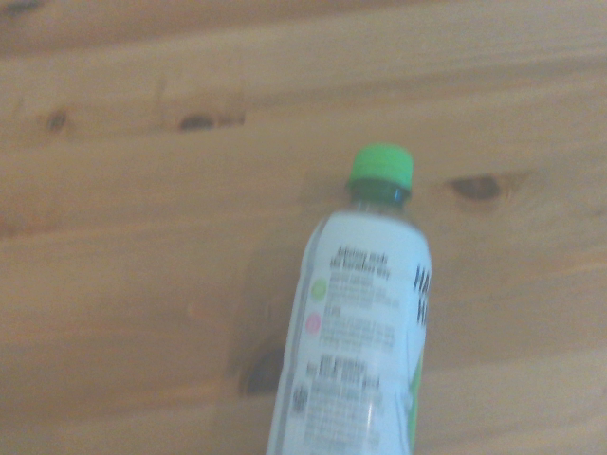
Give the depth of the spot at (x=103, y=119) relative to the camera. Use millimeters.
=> roughly 332 millimeters
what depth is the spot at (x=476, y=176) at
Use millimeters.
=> roughly 313 millimeters
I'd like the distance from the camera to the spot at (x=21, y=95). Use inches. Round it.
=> roughly 13 inches
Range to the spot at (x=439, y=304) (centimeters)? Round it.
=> roughly 29 centimeters
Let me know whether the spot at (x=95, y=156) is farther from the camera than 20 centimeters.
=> yes
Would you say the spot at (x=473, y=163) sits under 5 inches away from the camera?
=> no
